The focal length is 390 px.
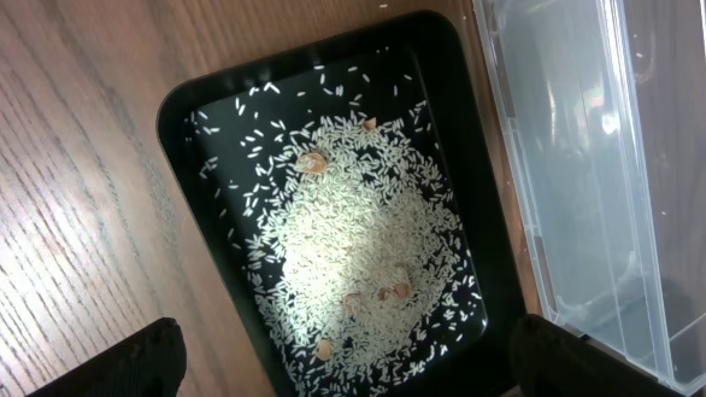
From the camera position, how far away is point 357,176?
27.6 cm

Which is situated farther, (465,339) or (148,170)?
(465,339)

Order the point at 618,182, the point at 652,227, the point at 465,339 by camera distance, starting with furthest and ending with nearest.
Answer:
the point at 465,339 > the point at 618,182 > the point at 652,227

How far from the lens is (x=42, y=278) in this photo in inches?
8.73

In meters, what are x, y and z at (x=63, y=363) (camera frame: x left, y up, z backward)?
(0.175, -0.100, -0.230)

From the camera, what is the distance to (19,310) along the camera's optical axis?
220 mm

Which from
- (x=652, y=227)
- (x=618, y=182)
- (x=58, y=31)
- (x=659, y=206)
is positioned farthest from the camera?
(x=659, y=206)

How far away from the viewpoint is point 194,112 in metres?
0.236

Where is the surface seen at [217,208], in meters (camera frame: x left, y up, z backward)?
(0.086, -0.006, -0.246)

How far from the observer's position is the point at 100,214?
228mm

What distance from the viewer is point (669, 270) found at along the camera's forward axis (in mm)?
416

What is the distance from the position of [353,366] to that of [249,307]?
0.095 meters

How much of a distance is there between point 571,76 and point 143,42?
12.58 inches

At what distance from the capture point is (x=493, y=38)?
301 mm

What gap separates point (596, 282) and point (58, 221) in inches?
17.03

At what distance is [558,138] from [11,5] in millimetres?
379

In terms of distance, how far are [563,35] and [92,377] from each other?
36.8 centimetres

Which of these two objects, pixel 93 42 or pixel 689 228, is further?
pixel 689 228

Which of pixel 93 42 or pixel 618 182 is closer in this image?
pixel 93 42

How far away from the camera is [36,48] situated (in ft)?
0.677

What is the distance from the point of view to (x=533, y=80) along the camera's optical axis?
315mm

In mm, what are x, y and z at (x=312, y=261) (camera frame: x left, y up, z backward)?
(28, -44, -273)
